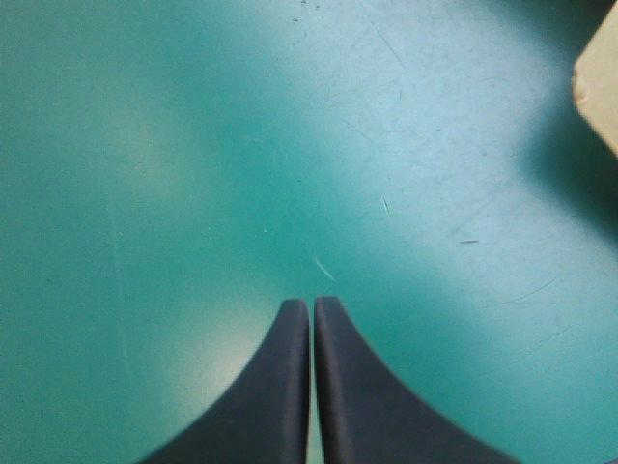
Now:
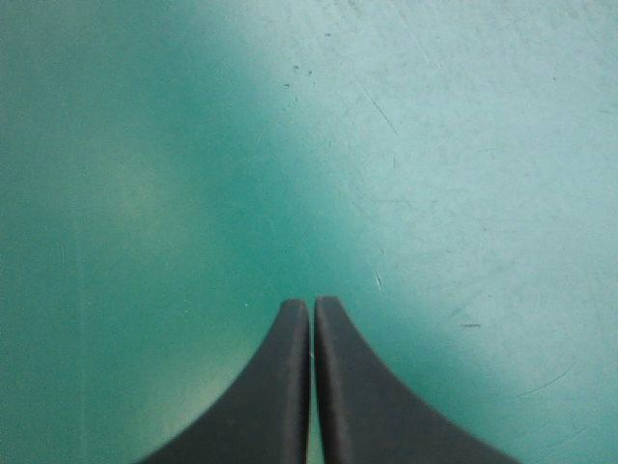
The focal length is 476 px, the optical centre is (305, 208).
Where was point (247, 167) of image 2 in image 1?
[260, 103]
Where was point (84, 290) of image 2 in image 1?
[115, 222]
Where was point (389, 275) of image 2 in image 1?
[396, 200]
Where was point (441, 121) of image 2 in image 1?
[445, 52]
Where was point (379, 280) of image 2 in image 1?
[386, 205]
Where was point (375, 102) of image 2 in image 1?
[381, 35]
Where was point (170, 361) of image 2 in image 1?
[199, 282]
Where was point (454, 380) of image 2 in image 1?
[454, 289]
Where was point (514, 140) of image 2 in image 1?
[514, 69]
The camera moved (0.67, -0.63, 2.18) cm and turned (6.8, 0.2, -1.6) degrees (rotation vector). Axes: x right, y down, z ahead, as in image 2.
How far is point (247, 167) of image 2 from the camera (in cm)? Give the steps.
Same point in image 1: (260, 103)
Lens distortion: small
Without the rotation = (260, 103) rotated by (-6.8, -0.2, 1.6) degrees = (261, 160)
Shift in x = 261 - 247 = 14 px
Pixels from centre = 261 - 305 = -44 px
Depth = (focal length * move right - pixels from centre * move ahead) / shift = (476 * 0.67 - (-44) * 2.18) / 14 = (318.92 - (-95.92)) / 14 = 414.84 / 14 = 29.6 cm
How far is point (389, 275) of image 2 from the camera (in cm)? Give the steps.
Same point in image 1: (396, 200)
Lens distortion: small
Without the rotation = (396, 200) rotated by (-6.8, -0.2, 1.6) degrees = (394, 259)
Shift in y = 259 - 275 = -16 px
Pixels from centre = 259 - 208 = 51 px
Depth = (focal length * move down - pixels from centre * move ahead) / shift = (476 * (-0.63) - 51 * 2.18) / (-16) = (-299.88 - 111.18) / (-16) = -411.06 / (-16) = 25.7 cm
